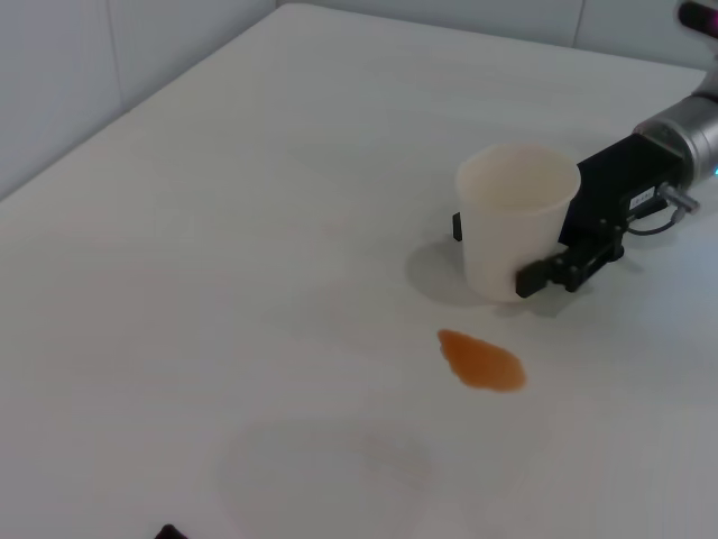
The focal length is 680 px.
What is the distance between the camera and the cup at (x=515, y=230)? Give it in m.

It's roughly 0.384 m from the lens.

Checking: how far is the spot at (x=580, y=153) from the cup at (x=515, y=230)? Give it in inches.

Roughly 10.9 in in a straight line.

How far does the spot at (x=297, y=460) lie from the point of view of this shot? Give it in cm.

33.0 cm from the camera.

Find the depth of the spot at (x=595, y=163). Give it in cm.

I'd say 43.4 cm.

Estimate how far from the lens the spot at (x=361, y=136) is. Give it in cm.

The spot at (x=361, y=136) sits about 61.2 cm away.

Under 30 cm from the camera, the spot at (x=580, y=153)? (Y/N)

N.

